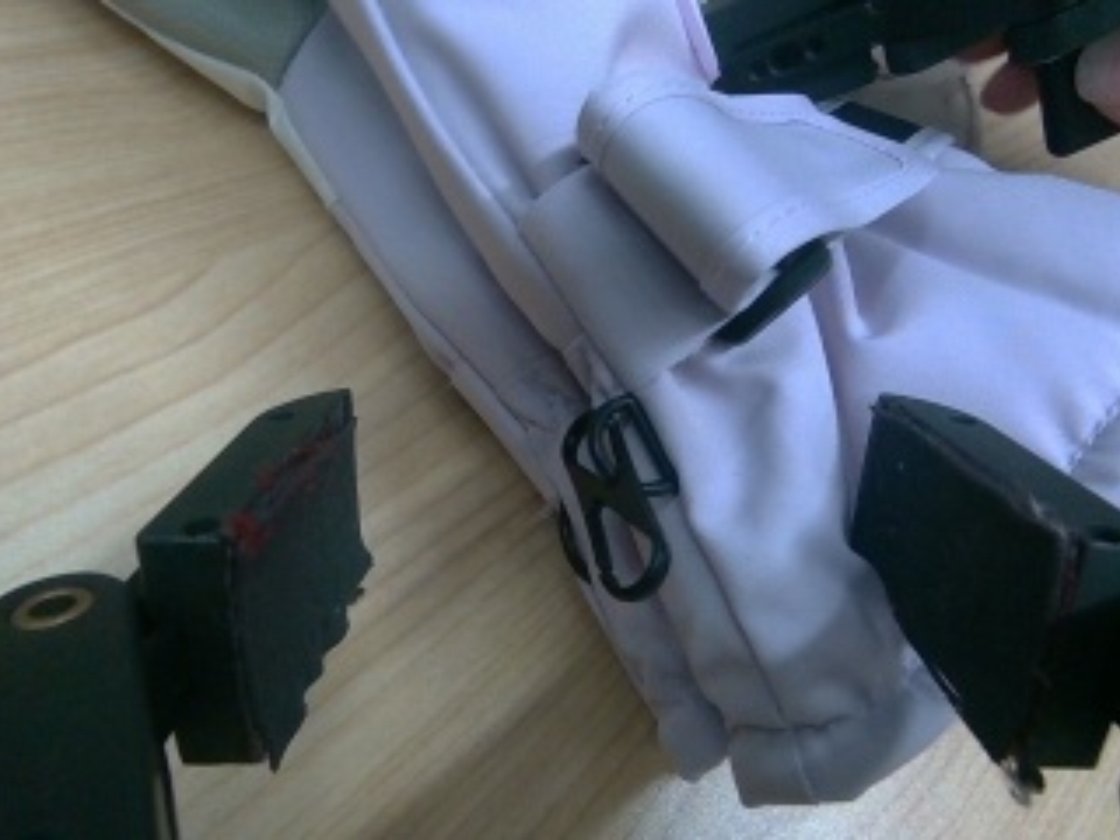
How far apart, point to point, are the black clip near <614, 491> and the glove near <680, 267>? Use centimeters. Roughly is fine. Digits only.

3

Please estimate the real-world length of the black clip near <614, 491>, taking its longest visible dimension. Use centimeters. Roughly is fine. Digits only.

2

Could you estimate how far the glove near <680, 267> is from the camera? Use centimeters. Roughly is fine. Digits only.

9

